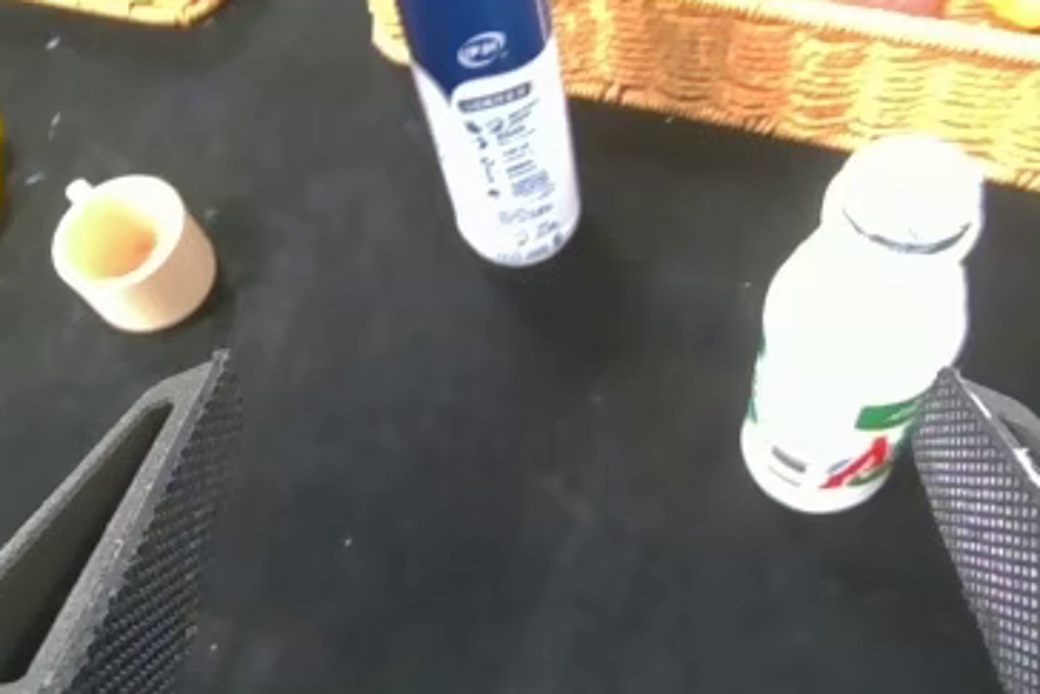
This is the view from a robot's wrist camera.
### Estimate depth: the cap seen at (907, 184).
8.0 in.

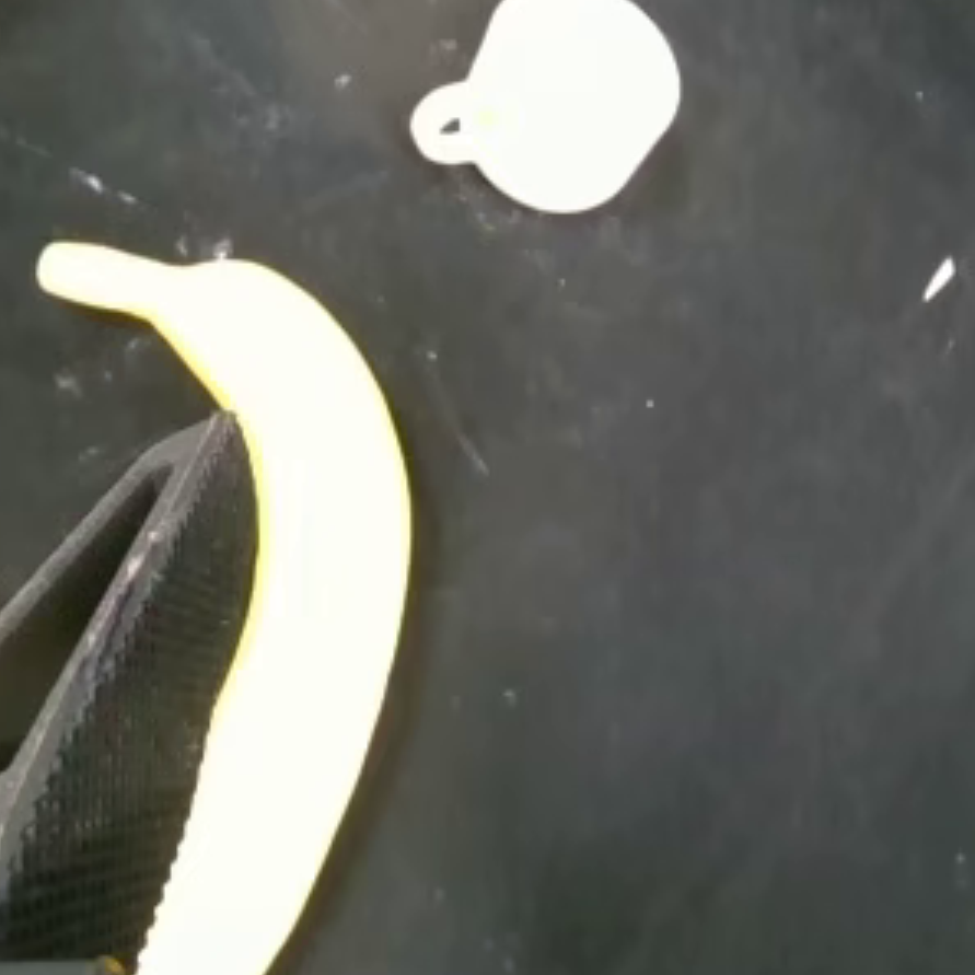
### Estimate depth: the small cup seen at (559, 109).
11.1 in.

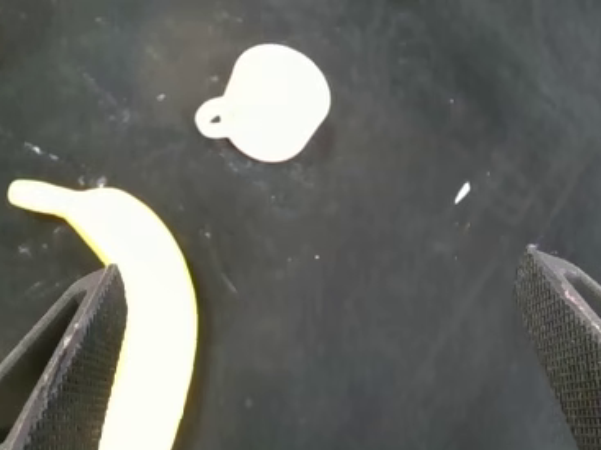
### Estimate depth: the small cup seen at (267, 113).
11.0 in.

